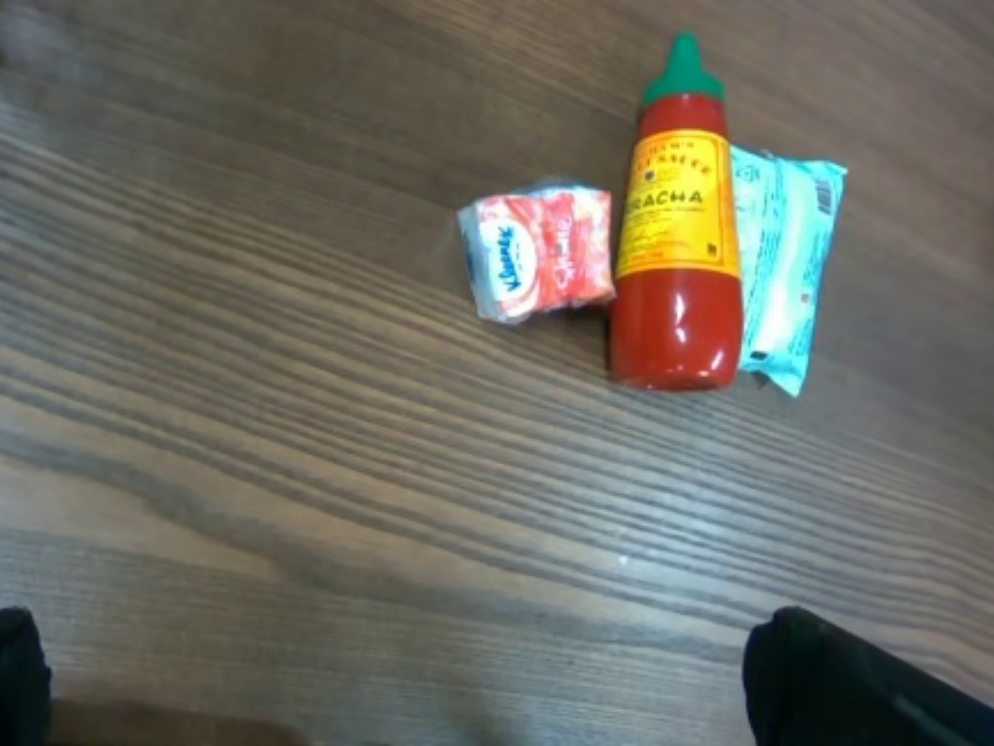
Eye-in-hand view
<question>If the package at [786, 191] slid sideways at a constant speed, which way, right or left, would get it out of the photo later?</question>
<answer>left</answer>
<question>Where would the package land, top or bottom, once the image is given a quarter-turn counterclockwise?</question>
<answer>top</answer>
